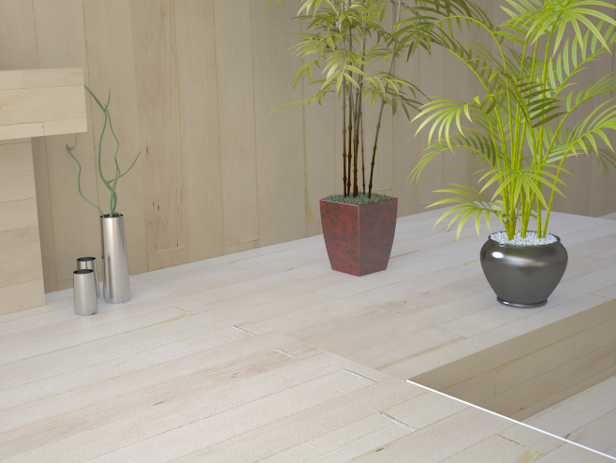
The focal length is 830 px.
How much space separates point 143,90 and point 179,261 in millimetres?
671

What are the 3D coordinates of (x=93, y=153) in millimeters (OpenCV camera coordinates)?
(-759, -276, 2877)

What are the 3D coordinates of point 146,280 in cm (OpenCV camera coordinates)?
(-59, 18, 298)

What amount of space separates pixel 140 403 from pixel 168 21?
160cm

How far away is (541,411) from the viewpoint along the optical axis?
2.50m

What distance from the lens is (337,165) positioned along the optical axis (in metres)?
3.69

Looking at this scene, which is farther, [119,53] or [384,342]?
[119,53]

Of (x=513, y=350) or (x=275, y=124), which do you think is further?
(x=275, y=124)

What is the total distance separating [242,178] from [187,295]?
0.72 metres

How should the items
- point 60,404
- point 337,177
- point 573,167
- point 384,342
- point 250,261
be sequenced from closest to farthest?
point 60,404 → point 384,342 → point 250,261 → point 337,177 → point 573,167

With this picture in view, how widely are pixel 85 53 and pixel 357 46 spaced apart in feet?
4.33

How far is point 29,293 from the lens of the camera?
2651mm

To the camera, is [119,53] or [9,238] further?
[119,53]

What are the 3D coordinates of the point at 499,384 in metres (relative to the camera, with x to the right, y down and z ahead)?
(0.52, 0.42, 2.34)

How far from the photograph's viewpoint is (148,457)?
167 cm

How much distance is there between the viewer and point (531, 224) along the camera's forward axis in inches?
149

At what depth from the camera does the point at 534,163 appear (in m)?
2.57

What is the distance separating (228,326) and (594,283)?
126 cm

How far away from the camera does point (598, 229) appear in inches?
145

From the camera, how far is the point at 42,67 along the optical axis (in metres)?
2.71

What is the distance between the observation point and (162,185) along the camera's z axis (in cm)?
309

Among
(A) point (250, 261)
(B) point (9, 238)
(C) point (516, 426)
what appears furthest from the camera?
(A) point (250, 261)

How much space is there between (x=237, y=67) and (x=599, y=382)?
1.73 m
